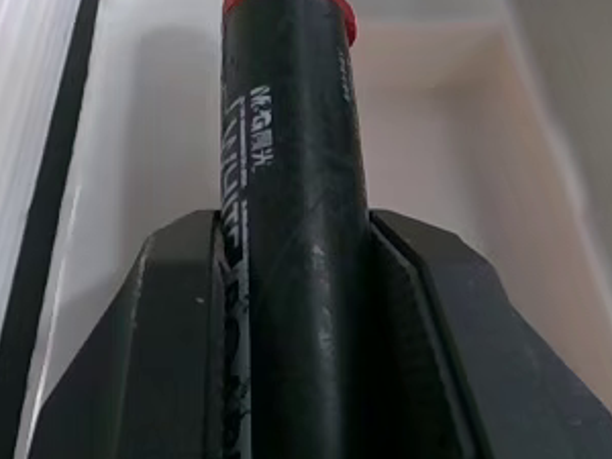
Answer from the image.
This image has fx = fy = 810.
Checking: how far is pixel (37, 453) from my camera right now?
60 mm
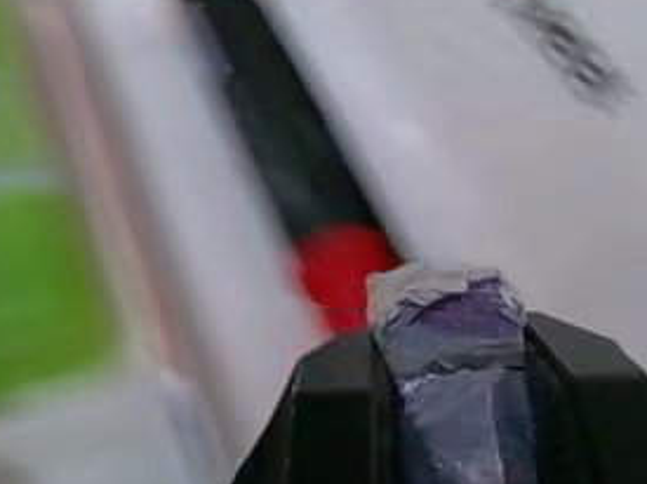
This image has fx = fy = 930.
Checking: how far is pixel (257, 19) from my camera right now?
222 mm
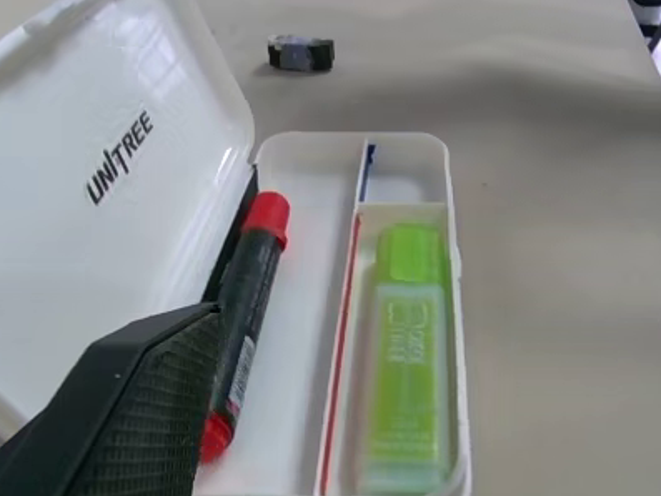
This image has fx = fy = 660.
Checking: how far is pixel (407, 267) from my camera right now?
225 mm
